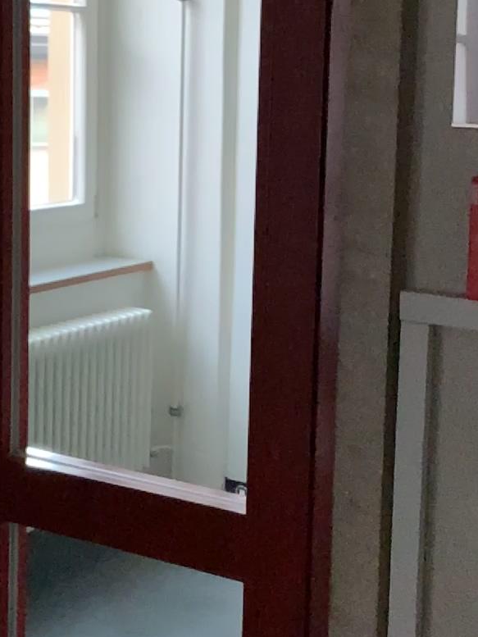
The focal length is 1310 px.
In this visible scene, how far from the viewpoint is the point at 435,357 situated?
4.83 feet

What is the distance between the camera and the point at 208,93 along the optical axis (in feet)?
15.5

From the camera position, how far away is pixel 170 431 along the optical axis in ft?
16.2

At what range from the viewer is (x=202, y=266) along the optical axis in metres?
4.86

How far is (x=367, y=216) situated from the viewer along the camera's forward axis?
1421mm

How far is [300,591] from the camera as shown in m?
1.66

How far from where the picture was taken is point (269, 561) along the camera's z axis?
65.9 inches

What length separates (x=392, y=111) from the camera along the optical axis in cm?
140
